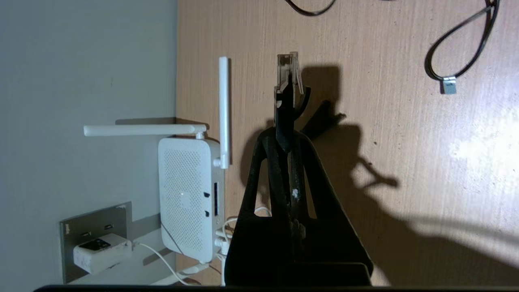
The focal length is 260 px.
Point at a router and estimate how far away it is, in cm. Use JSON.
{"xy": [184, 194], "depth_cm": 48.0}
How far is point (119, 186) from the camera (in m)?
0.450
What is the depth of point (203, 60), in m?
0.481
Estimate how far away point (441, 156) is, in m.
0.298
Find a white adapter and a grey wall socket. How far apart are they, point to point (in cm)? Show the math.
White adapter: pixel (101, 252), depth ≈ 38.0 cm
Grey wall socket: pixel (95, 221), depth ≈ 41.5 cm
Gap across the image ≈ 4.7 cm
Depth gap = 41.5 - 38.0 = 3.5 cm
Total distance = √(gap across the image² + depth gap²) = √(4.7² + 3.5²) = 5.9 cm
